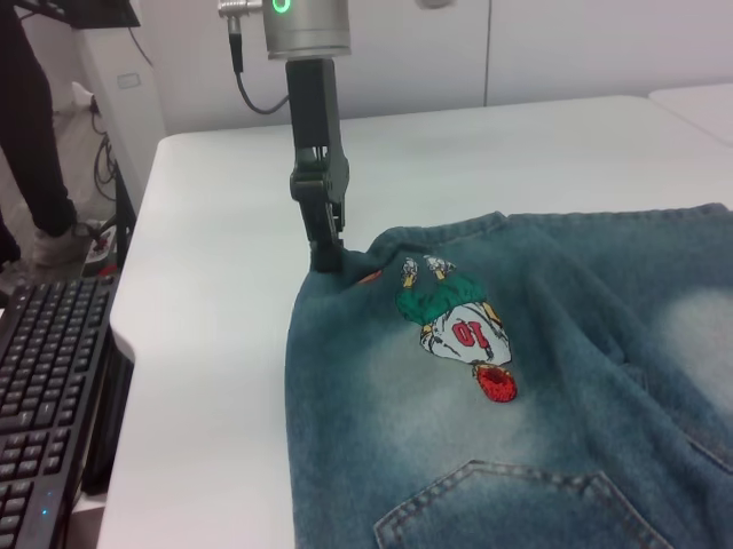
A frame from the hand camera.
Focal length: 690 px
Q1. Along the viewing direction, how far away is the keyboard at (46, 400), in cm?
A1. 67.2

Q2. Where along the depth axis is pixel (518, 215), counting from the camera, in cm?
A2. 58.8

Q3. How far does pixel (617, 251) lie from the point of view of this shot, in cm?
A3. 52.0

